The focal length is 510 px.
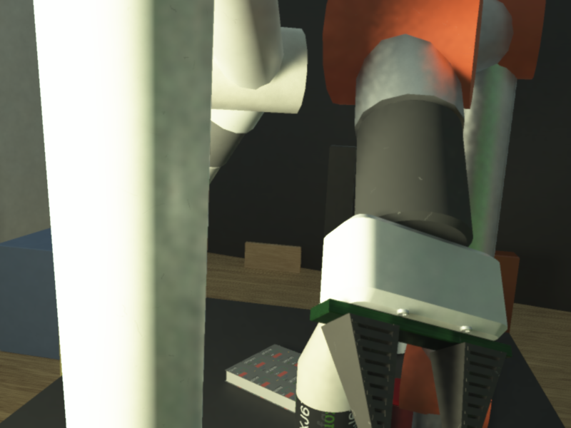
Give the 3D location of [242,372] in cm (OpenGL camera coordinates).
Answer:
(-7.5, -27.6, -88.4)

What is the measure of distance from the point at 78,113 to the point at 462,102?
195 millimetres

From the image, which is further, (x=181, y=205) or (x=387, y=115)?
(x=387, y=115)

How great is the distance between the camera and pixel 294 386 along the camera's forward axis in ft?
2.765

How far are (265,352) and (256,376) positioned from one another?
0.094m

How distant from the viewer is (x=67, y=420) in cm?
28.6

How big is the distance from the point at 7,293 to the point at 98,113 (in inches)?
100.09

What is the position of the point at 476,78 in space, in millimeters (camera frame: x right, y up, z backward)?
(165, 117, -439)

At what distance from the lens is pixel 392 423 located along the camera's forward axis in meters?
0.631

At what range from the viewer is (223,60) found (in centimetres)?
51.7

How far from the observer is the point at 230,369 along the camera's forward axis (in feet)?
2.917

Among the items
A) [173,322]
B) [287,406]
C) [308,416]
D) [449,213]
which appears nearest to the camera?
[449,213]

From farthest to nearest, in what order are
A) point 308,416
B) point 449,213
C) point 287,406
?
point 287,406 > point 308,416 > point 449,213

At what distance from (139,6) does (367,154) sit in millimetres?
128

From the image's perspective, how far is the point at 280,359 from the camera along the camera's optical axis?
93.8 cm

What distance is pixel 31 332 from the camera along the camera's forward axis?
7.883 ft

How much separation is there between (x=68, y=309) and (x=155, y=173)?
8.5cm

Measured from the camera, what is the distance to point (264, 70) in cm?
54.0

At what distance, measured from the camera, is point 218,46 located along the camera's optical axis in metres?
0.486

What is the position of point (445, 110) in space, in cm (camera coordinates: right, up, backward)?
(8.2, 5.3, -26.1)

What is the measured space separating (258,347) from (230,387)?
168 millimetres
